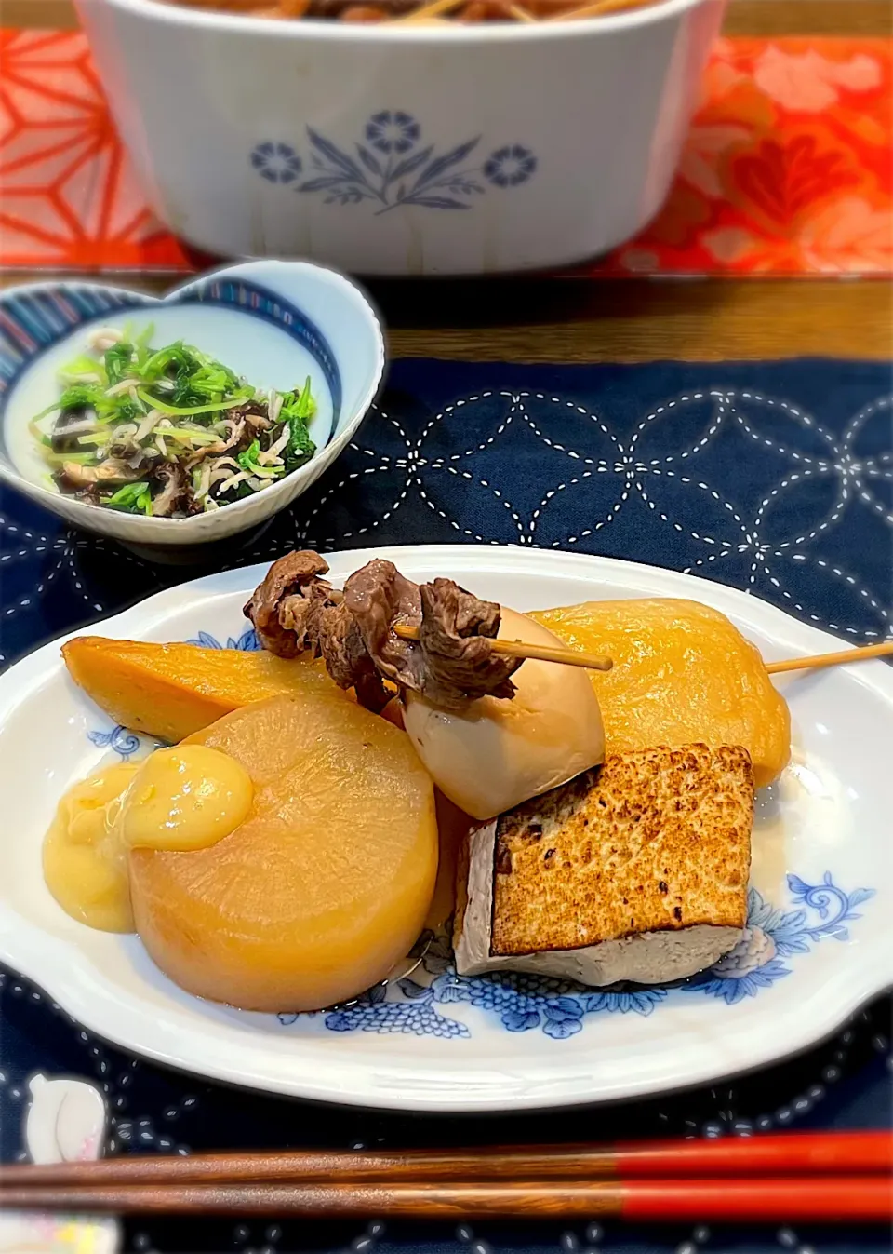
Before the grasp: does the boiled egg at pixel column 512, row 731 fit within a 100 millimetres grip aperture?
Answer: Yes
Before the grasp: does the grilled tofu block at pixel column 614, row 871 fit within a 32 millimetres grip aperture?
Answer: No
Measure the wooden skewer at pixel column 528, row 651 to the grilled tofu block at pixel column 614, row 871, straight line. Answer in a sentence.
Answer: I get 55 millimetres.
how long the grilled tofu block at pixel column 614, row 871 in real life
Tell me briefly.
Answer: Estimated 73 millimetres.
